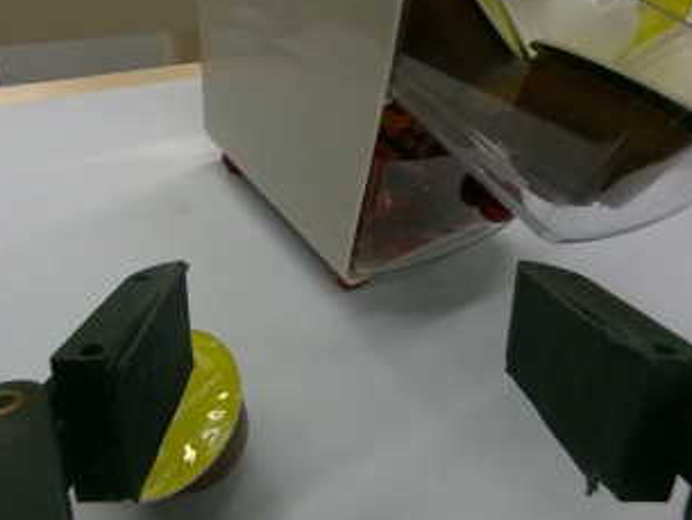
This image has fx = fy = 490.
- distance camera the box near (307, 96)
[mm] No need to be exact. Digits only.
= 204
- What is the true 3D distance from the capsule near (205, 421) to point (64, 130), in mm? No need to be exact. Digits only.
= 284
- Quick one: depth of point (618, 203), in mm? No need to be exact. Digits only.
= 134
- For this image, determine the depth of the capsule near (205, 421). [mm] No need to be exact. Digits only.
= 140
